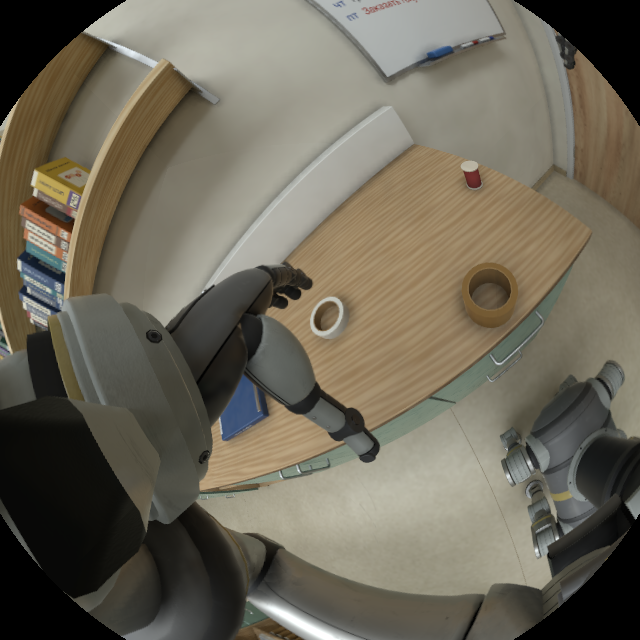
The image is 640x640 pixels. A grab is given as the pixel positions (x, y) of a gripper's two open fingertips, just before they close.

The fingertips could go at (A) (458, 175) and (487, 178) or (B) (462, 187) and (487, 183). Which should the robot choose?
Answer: A

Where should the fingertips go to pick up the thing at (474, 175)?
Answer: [[460, 177], [484, 174]]

